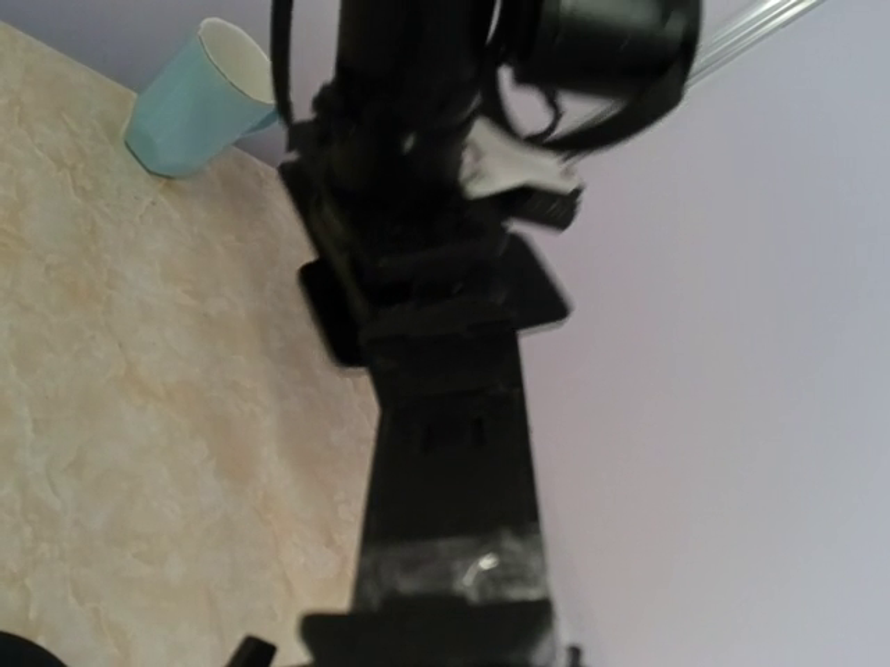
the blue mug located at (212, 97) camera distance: 46.6 cm
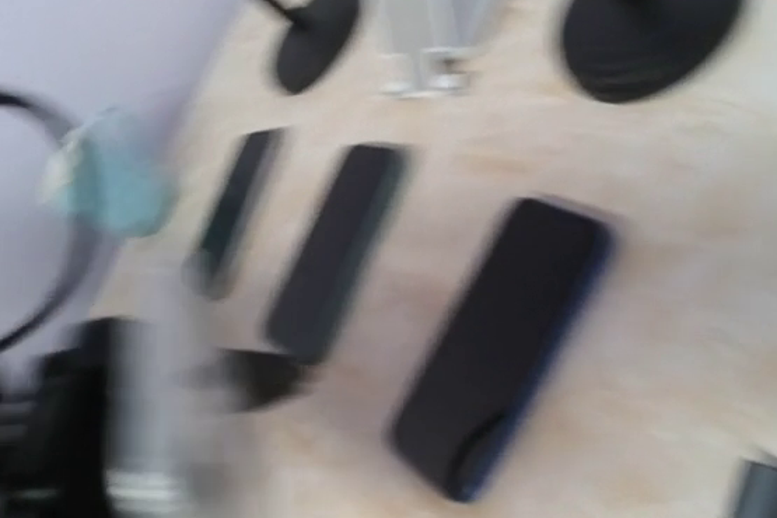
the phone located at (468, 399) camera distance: 33.9 cm
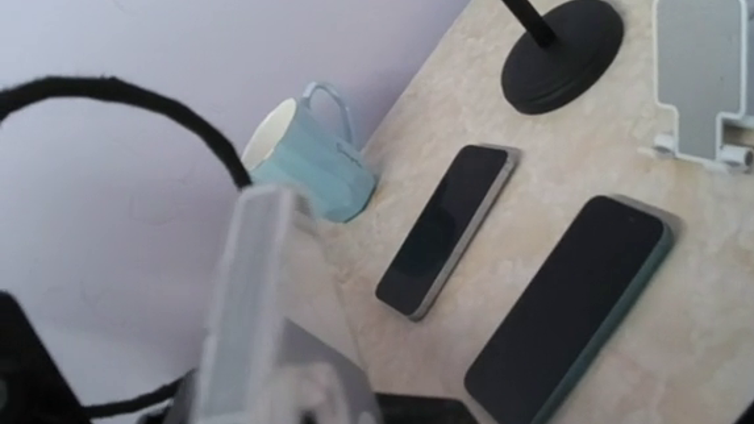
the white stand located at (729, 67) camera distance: 32.3 cm
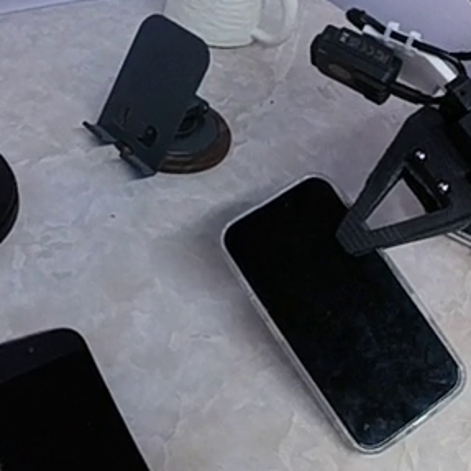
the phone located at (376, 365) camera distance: 28.3 cm
